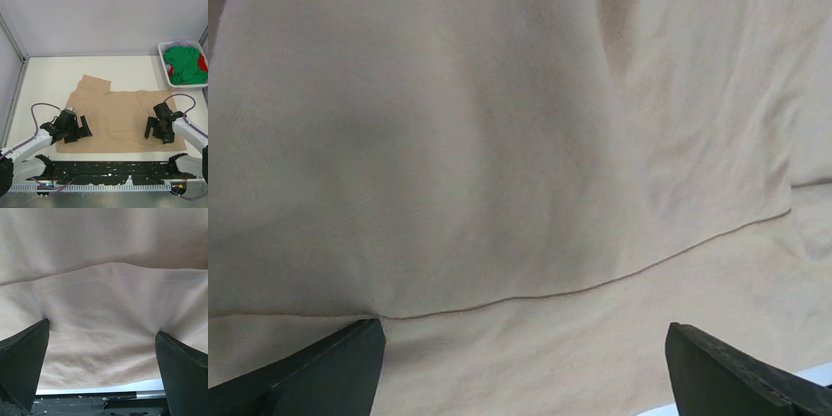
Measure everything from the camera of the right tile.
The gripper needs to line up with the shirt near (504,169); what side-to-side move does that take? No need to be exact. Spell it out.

left by five millimetres

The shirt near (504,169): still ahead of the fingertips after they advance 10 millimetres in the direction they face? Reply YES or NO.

YES

